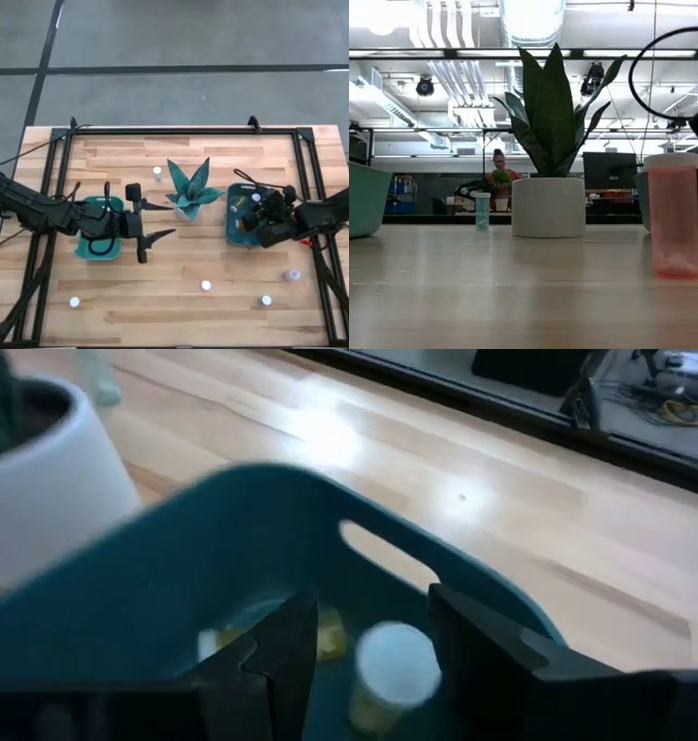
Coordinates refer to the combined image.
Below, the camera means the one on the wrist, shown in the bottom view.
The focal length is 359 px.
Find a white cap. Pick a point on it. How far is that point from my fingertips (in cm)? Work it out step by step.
Where the fingertips would meet: pixel (381, 603), depth ≈ 10.9 cm
White cap: pixel (395, 668), depth ≈ 11.6 cm
Ahead = object depth - fingertip depth = 11.6 - 10.9 = 0.7 cm
Right of the fingertips ≈ 0.5 cm
Down from the fingertips ≈ 2.2 cm
Straight-line distance = √(ahead² + right² + down²) = √(0.7² + 0.5² + 2.2²) = 2.4 cm
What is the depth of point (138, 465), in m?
0.282
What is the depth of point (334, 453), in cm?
29.8
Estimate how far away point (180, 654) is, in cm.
16.2
